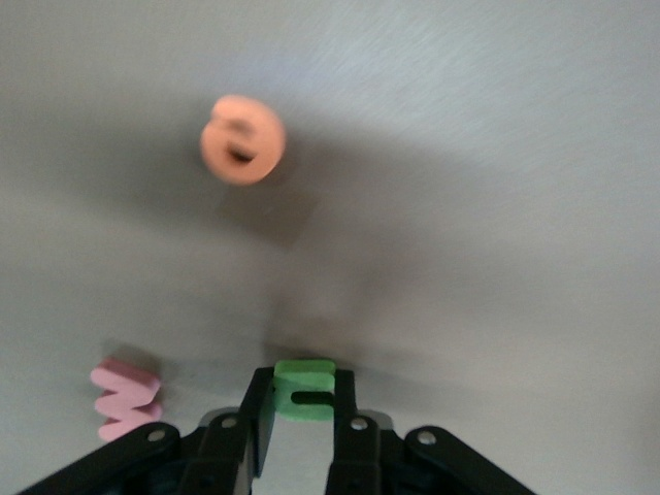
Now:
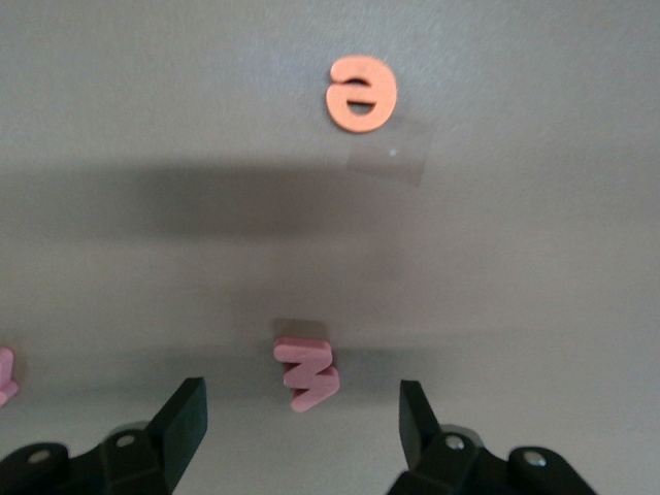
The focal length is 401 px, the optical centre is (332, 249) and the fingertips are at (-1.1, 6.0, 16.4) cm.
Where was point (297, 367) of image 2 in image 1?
[113, 395]
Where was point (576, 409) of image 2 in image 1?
out of view
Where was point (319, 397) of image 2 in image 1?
[130, 432]
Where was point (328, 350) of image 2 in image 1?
[154, 387]
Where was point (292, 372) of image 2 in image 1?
[106, 399]
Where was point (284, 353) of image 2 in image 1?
[102, 377]
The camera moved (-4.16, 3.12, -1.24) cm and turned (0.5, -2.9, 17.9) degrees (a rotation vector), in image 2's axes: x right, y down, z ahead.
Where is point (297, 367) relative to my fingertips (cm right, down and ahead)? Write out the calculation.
In image 1: (113, 395)
Lens distortion: small
With the camera's turn undone = (113, 395) rotated by (-0.5, 2.9, -17.9) degrees = (192, 452)
Shift in x = 192 - 297 = -105 px
Pixels from centre = 192 - 332 = -140 px
Depth = (focal length × move right - pixels from centre × move ahead) / shift = (401 × (-4.16) - (-140) × (-1.24)) / (-105) = (-1668.16 - 173.6) / (-105) = -1841.76 / (-105) = 17.5 cm
Right of the camera = (x - centre x) × depth / focal length = (297 - 332) × 17.5 / 401 = -1.5 cm
Down from the camera = (y - centre y) × depth / focal length = (367 - 249) × 17.5 / 401 = 5.1 cm
From the fingertips = (right, down, depth) - fingertips = (-1.5, 5.1, 17.5) - (-1.1, 6.0, 16.4) = (-0.4, -0.9, 1.1) cm
Between the fingers? maybe
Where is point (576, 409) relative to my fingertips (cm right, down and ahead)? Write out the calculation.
In image 1: out of view, so can't triangulate
Depth by eye ≈ 19.4 cm
Right of the camera ≈ 12.0 cm
Down from the camera ≈ 7.9 cm
From the fingertips = (right, down, depth) - fingertips = (12.0, 7.9, 19.4) - (-1.1, 6.0, 16.4) = (13.1, 1.9, 3.0) cm
Between the fingers? no
